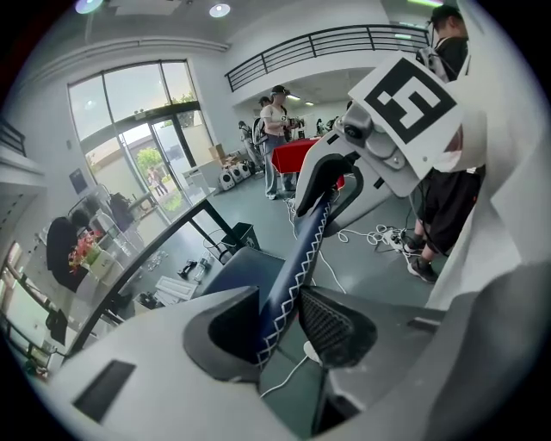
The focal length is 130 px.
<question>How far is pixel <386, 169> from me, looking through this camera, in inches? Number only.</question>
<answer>3.6</answer>
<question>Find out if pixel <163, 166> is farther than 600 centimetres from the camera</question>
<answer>nope</answer>
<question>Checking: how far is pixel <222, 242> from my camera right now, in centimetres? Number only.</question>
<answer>99.1</answer>
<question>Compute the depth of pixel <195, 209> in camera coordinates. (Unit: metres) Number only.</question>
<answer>0.568</answer>
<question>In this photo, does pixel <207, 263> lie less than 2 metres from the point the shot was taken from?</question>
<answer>yep</answer>
